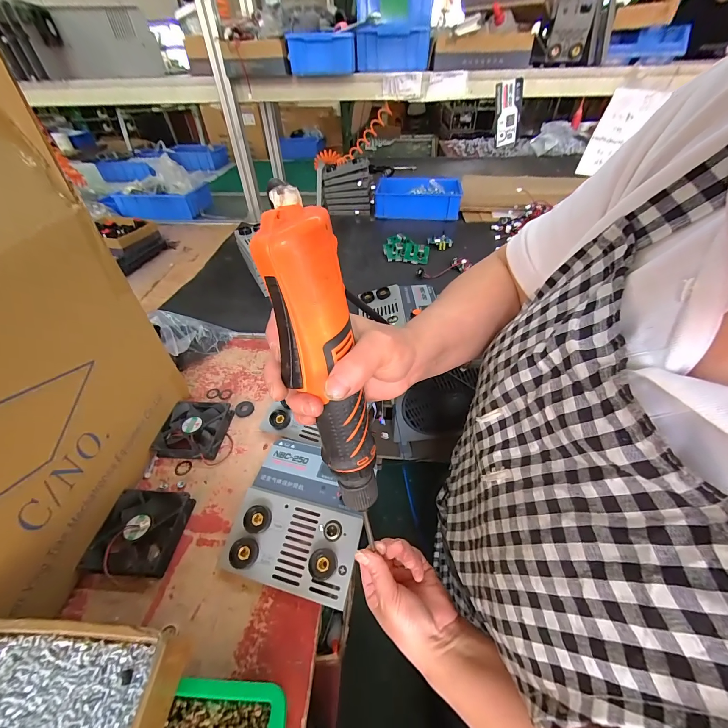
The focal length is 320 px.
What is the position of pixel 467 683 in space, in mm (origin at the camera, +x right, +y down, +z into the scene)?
(81, 250, 250)

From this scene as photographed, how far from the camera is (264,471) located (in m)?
0.433

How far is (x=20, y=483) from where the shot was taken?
1.003 feet

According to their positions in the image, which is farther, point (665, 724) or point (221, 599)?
point (221, 599)

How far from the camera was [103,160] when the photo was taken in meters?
1.585

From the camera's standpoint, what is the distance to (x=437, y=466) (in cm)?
119.1

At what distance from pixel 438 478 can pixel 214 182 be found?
172.4 centimetres

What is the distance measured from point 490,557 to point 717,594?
0.117m

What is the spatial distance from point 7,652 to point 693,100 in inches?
23.29

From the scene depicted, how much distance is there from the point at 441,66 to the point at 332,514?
1.120 meters

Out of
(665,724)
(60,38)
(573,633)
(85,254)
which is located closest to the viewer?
(665,724)

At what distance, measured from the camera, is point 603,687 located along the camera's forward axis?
144 millimetres

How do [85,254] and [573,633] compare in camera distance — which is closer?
[573,633]

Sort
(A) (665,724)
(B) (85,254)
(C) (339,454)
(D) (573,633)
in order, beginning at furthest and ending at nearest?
(B) (85,254) > (C) (339,454) > (D) (573,633) > (A) (665,724)

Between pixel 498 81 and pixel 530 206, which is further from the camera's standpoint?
pixel 530 206

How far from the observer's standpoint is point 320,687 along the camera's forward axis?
58.2cm

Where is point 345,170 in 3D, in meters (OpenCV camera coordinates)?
(-0.063, -0.659, 1.090)

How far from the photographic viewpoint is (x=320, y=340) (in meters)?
0.186

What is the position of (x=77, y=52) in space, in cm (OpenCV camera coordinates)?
(-92.1, -100.1, 102.8)

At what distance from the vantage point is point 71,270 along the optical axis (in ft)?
1.166

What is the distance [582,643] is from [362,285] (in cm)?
75.8

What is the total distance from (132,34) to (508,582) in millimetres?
1632

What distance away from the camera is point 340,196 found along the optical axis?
3.777ft
